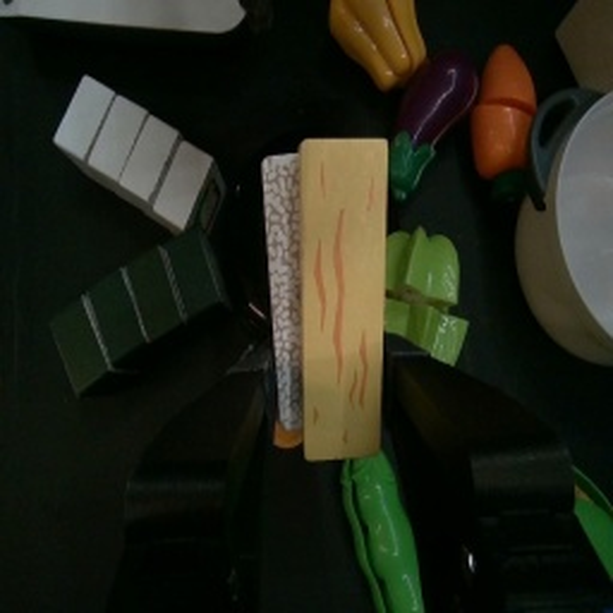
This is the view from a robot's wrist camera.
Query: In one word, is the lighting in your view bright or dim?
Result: Dim
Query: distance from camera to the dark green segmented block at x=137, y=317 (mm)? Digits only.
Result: 191
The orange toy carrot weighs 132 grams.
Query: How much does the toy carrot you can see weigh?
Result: The toy carrot weighs 132 grams.
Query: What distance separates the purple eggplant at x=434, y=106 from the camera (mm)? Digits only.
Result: 230
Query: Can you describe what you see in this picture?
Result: A black gripper is around a pale yellow block with orange streaks, above a dark surface scattered with toy vegetables, segmented blocks and a cream pot.
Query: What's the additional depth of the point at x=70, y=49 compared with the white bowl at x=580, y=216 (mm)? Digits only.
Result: 46
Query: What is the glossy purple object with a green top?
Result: A toy eggplant
